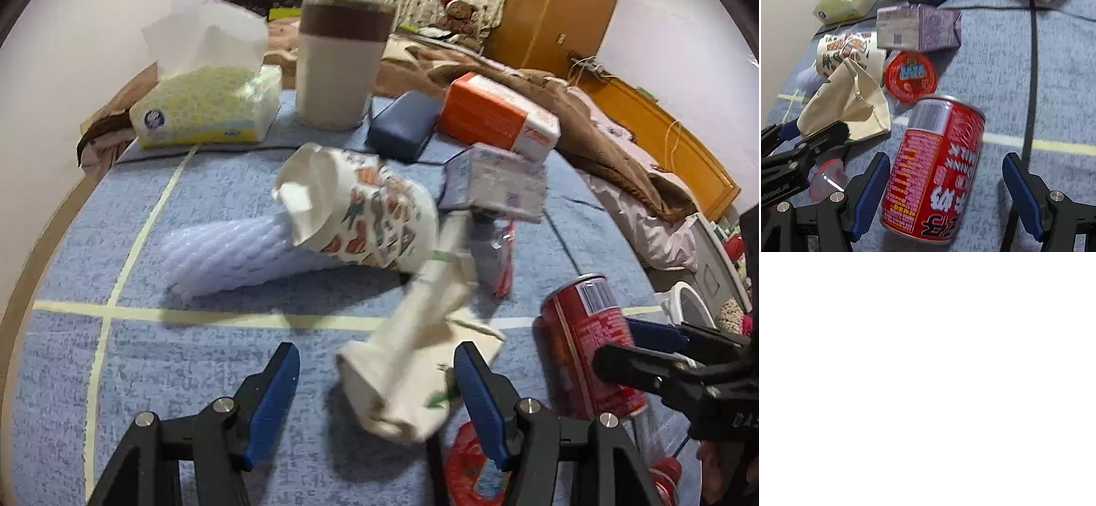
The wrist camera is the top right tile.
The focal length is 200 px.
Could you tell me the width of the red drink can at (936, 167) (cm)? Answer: It's about 4.9 cm across.
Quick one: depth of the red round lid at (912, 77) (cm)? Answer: Its depth is about 16.8 cm.
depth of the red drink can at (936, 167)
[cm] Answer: I'd say 10.4 cm.
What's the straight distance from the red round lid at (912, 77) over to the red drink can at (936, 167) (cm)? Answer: Approximately 8.8 cm.
